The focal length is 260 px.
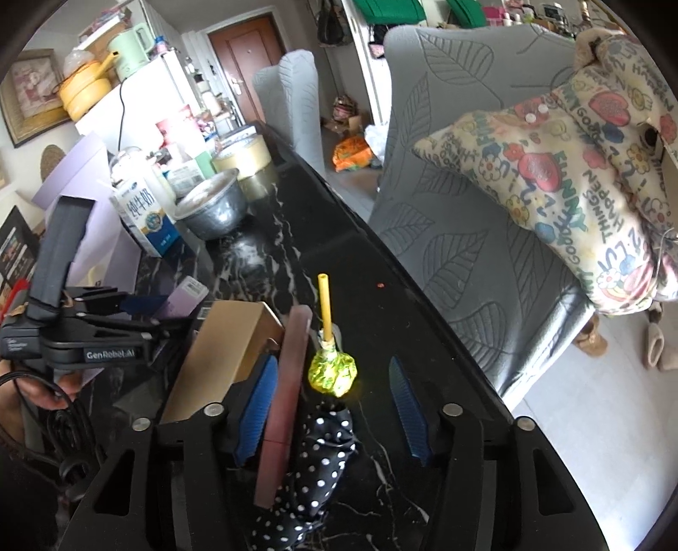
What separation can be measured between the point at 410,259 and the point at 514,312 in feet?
0.609

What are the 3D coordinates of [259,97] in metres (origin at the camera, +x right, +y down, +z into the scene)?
(-0.248, -0.641, 0.673)

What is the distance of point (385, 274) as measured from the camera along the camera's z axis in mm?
194

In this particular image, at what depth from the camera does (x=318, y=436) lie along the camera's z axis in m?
0.106

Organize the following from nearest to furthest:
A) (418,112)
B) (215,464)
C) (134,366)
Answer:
(215,464)
(134,366)
(418,112)

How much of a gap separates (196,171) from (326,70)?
2889mm

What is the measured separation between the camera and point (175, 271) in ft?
0.911

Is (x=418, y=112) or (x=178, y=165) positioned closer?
(x=418, y=112)

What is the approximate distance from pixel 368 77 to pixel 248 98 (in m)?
2.360

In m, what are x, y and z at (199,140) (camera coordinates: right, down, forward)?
(-0.240, -0.267, 0.368)

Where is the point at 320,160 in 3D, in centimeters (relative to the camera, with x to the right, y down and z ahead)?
(-3.2, -31.3, 57.6)

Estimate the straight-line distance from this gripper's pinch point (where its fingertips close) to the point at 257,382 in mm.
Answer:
48

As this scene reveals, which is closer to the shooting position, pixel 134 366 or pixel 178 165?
pixel 134 366

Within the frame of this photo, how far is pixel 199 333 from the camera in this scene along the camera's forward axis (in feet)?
0.496

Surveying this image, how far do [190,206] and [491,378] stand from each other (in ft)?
1.446

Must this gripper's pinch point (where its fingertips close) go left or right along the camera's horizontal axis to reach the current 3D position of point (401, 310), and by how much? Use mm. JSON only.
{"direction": "right", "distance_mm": 44}

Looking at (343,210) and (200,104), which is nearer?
(343,210)

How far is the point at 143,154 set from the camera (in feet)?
1.093

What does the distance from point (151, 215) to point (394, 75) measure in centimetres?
42.3

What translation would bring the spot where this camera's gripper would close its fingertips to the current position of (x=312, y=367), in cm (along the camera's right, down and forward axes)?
(-1.2, 0.5, 0.6)

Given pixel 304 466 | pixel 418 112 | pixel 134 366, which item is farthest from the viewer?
pixel 418 112

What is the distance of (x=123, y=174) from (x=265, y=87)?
1.811 ft

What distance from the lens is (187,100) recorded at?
68.9cm

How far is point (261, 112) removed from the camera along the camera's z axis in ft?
9.886

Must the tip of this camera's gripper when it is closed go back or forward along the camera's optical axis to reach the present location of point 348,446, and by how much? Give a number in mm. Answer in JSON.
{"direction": "back", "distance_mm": 24}

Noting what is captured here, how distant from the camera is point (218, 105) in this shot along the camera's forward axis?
1.259 meters

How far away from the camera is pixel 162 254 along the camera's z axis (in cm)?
31.3
